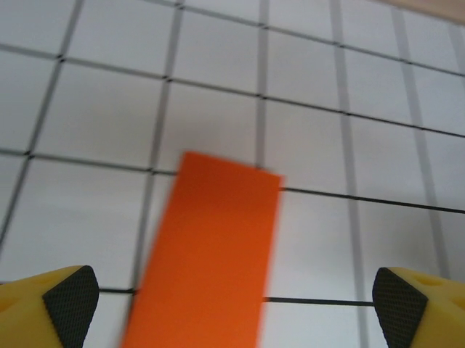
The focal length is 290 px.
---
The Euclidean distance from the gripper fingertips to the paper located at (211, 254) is six inches.
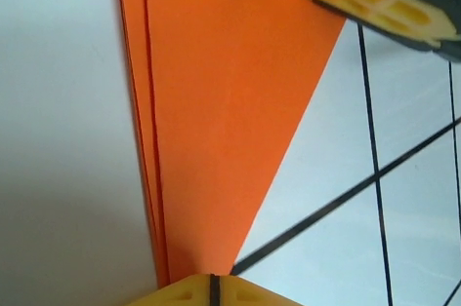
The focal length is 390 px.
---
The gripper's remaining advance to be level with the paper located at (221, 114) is one inch.
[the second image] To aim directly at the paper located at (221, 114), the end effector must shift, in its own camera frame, up.
